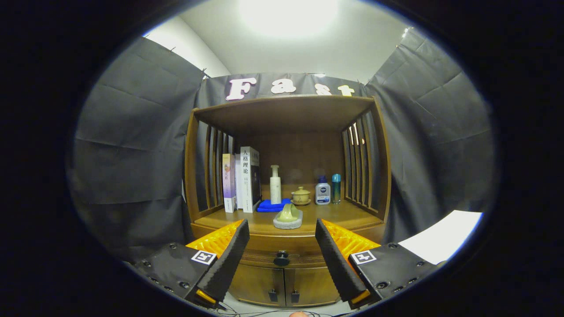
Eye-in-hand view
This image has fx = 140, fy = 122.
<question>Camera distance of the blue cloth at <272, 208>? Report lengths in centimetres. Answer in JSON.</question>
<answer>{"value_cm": 49.3}</answer>
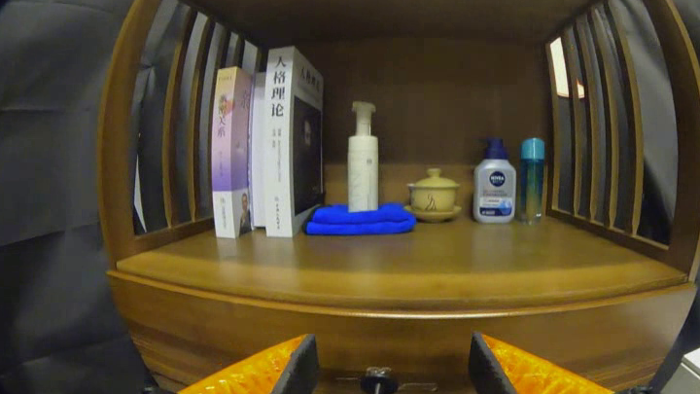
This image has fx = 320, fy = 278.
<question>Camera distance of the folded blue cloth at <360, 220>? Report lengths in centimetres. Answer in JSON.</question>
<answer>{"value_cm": 38.0}</answer>
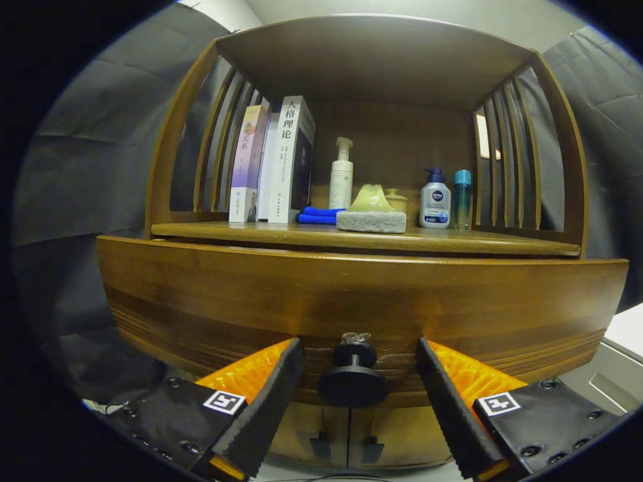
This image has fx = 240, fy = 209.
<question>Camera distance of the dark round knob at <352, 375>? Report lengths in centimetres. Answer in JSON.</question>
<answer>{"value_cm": 10.5}</answer>
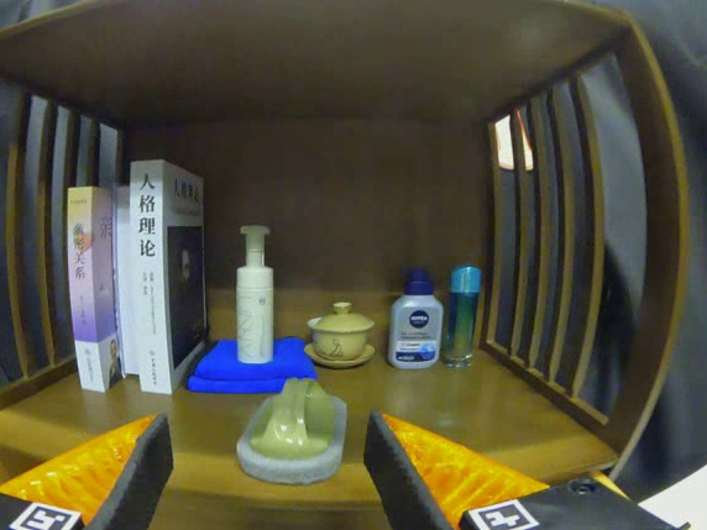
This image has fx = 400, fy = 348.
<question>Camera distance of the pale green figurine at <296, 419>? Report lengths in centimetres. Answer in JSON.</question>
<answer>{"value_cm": 25.1}</answer>
